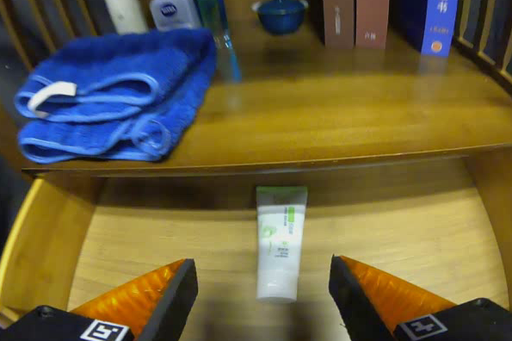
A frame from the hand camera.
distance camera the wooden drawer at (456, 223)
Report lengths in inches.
9.7

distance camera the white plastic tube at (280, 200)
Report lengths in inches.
11.4

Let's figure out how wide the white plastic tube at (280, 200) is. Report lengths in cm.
4.1

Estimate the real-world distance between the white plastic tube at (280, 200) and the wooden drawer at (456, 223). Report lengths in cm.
20.3

